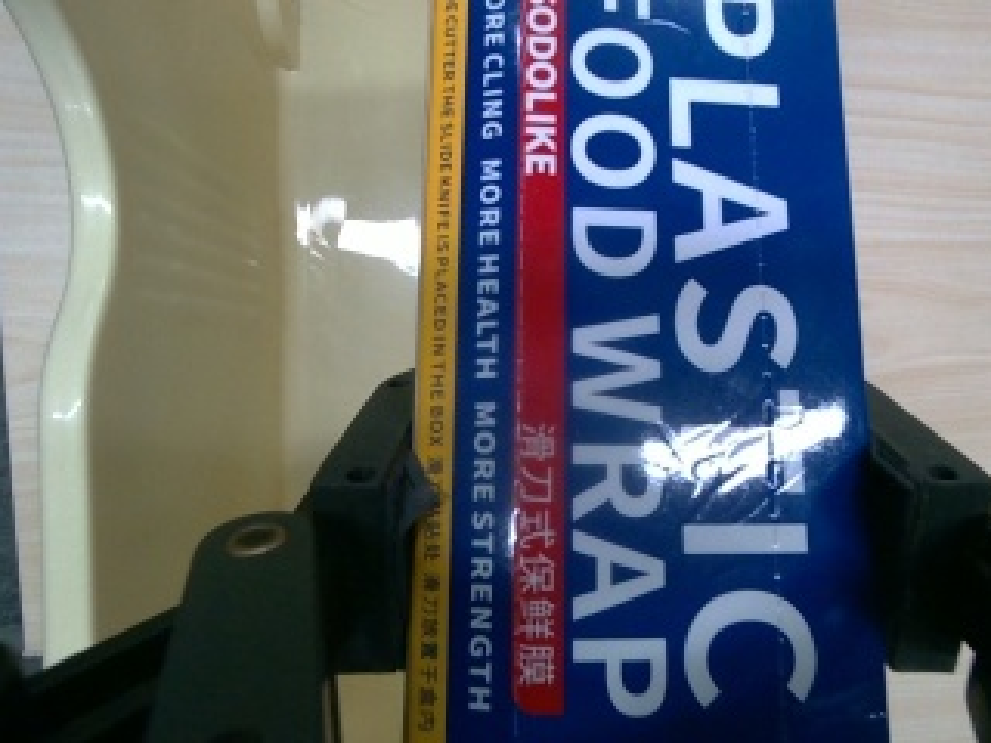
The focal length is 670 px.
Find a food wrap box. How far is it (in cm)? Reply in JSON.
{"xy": [645, 595], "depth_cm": 7.8}
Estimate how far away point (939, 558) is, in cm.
7.4
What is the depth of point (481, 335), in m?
0.083
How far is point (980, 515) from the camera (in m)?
0.073
